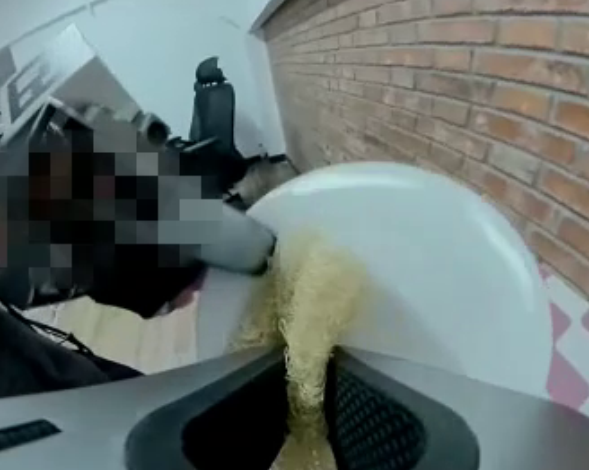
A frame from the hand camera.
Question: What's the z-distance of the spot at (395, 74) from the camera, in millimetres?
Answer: 660 millimetres.

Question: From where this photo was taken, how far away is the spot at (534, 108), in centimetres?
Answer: 32.3 centimetres.

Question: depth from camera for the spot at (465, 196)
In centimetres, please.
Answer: 9.1 centimetres.

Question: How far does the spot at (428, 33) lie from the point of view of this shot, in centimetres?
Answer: 48.0 centimetres.

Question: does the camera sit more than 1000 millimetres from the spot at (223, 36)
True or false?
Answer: True.

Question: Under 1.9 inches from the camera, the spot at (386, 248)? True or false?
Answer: False.

